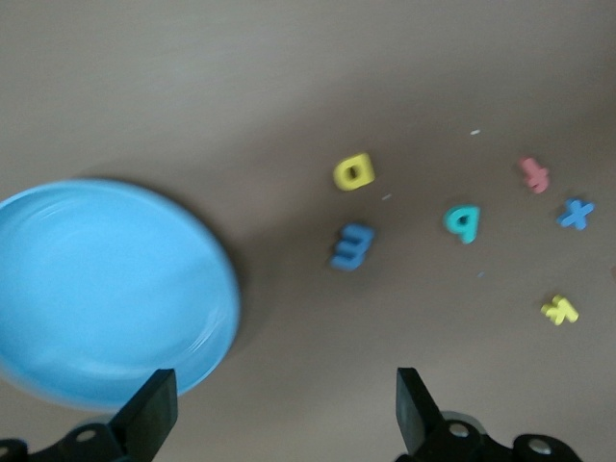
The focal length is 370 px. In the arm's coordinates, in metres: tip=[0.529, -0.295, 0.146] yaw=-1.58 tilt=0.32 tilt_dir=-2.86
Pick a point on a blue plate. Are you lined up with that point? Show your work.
Blue plate: pixel (118, 289)
Where the gripper would land: (279, 241)
Offset right in the image: about -0.132 m
Offset up in the image: about -0.030 m
Image right, in the arm's axes = (cos(yaw), sin(yaw)) = (cos(-1.58), sin(-1.58)) = (-0.009, -1.000)
Image up, in the arm's axes = (-sin(yaw), cos(yaw)) = (1.000, -0.009)
Move = offset right * image right + offset up * image up = -0.132 * (-0.009, -1.000) + (-0.030) * (1.000, -0.009) = (-0.029, 0.132) m
New position = tip + move = (0.529, -0.295) + (-0.029, 0.132) = (0.500, -0.163) m
Length of the move = sqrt((-0.029)^2 + 0.132^2) = 0.135 m
Lined up (within 0.02 m)? 0.135 >= 0.02, so no
